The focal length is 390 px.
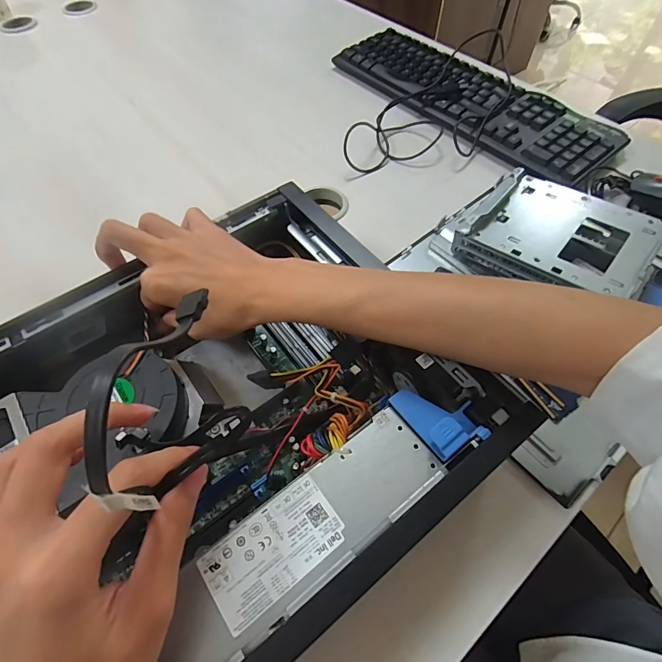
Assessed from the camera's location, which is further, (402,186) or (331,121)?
(331,121)

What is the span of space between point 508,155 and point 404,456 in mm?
454

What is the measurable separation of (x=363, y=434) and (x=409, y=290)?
0.097m

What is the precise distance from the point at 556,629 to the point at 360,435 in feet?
1.319

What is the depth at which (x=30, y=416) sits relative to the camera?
267mm

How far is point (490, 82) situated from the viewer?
577 mm

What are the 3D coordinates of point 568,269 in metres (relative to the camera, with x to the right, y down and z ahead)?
(0.214, -0.055, 0.348)

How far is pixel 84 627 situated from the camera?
0.144 meters

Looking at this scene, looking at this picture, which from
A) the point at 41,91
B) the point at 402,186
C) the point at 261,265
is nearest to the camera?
the point at 261,265

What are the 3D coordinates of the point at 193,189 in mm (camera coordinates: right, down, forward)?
(-180, -186, 506)

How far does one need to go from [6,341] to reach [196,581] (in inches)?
8.76

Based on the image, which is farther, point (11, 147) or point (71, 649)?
point (11, 147)

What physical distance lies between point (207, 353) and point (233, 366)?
0.028 m

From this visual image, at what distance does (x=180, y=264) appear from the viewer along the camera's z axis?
0.279 meters

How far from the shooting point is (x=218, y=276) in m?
0.275

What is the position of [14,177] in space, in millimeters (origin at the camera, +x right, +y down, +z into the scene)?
(-417, -202, 509)

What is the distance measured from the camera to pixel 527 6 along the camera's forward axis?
72.98 inches

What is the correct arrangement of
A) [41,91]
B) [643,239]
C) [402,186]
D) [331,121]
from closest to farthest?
[643,239], [402,186], [331,121], [41,91]

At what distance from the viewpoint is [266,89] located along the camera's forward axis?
2.100ft

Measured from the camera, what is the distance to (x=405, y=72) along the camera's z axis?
60.8 cm

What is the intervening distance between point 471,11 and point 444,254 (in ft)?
6.054

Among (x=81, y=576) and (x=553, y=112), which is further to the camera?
(x=553, y=112)

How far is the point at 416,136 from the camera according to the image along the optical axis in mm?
542
